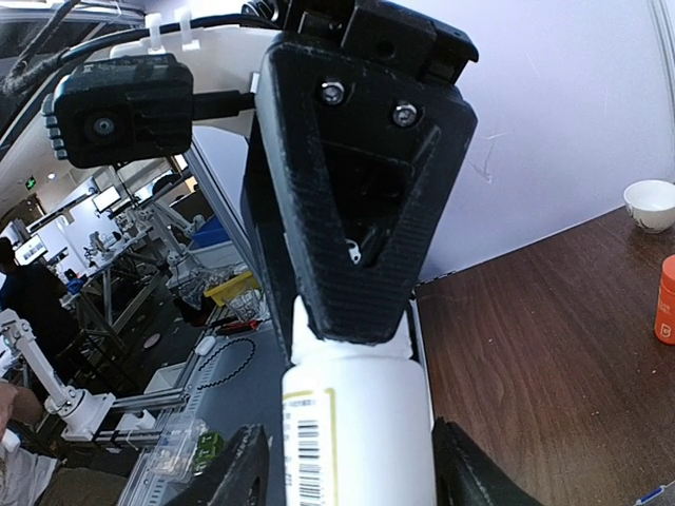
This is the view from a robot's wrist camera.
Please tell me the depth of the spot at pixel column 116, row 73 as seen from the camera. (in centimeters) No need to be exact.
9
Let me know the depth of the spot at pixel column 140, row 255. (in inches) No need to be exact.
154
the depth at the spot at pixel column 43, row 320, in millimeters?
1778
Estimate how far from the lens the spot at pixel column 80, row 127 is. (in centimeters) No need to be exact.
9
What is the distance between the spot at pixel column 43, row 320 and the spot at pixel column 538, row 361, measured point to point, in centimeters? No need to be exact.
266
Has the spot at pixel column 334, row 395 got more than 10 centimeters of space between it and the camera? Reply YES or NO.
NO.
